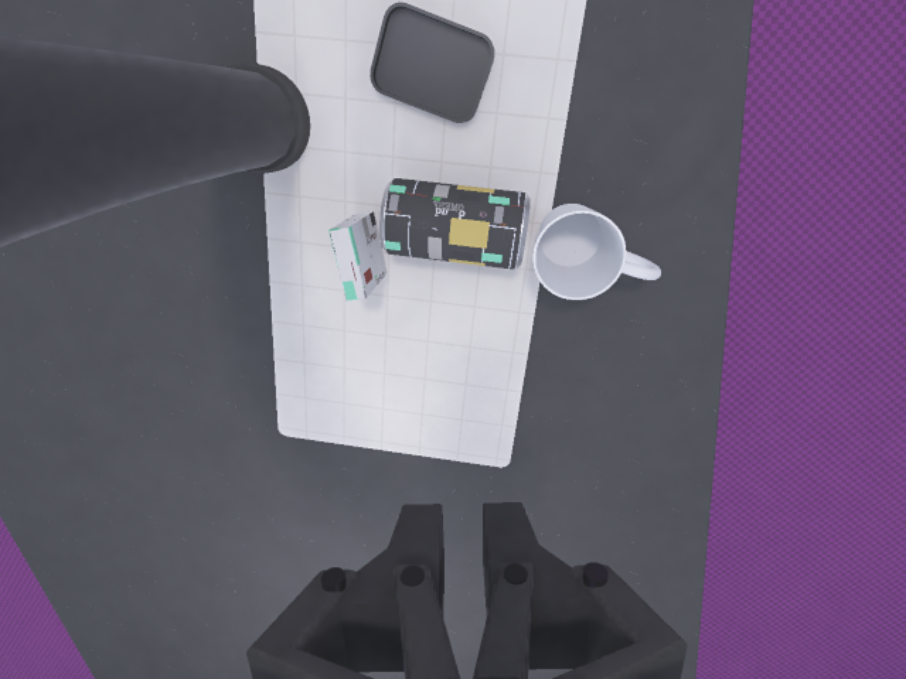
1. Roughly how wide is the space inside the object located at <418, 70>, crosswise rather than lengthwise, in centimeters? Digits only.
6.4
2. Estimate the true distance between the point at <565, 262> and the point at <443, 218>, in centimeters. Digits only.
13.0
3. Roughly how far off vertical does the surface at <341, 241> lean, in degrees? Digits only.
90
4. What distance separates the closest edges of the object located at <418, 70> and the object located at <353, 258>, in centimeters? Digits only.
9.9
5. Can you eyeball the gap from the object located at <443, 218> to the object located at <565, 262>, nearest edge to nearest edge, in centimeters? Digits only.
0.8
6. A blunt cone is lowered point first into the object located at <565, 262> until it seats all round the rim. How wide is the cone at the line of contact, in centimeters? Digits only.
6.7
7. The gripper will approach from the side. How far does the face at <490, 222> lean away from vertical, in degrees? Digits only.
71
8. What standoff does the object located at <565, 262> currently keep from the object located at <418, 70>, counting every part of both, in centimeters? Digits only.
10.5
